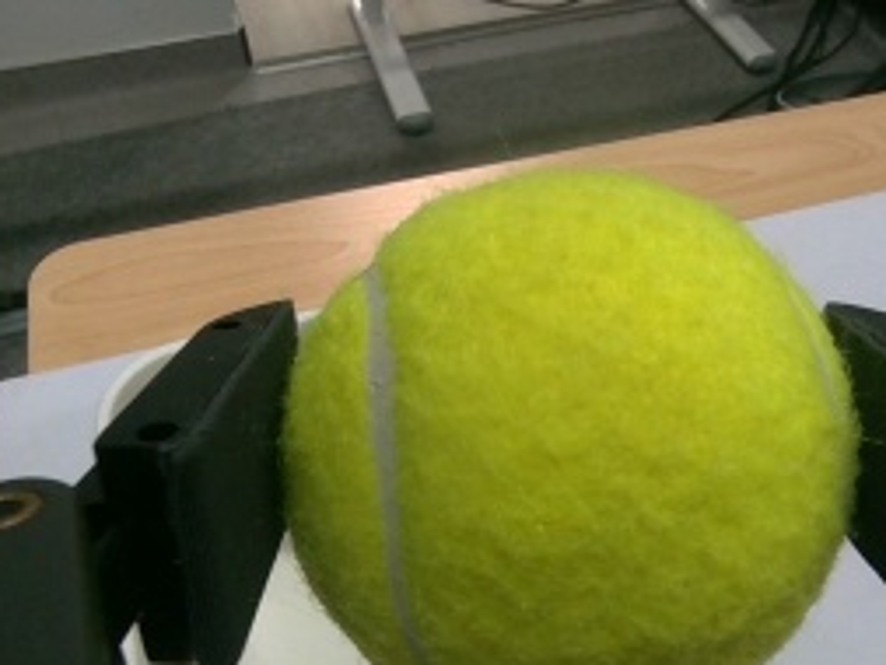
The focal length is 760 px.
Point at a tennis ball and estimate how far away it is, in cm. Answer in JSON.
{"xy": [572, 428], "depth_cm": 7.6}
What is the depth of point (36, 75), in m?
1.493
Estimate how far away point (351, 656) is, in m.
0.241
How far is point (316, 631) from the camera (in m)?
0.245
